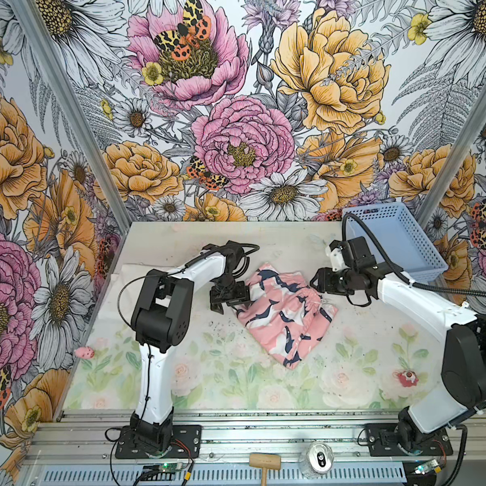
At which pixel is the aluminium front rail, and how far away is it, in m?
(230, 439), 0.768 m
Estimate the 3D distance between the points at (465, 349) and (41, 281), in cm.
93.2
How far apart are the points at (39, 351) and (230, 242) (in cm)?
56.3
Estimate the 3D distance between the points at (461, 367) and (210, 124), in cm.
88.8
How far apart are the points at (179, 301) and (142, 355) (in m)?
0.135
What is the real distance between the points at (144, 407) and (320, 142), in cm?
89.5
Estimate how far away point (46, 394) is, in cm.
81.1
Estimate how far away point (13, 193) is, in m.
0.697
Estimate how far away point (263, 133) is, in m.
0.985
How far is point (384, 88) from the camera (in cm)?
88.3
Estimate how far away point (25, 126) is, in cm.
73.8
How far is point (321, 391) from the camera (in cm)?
83.4
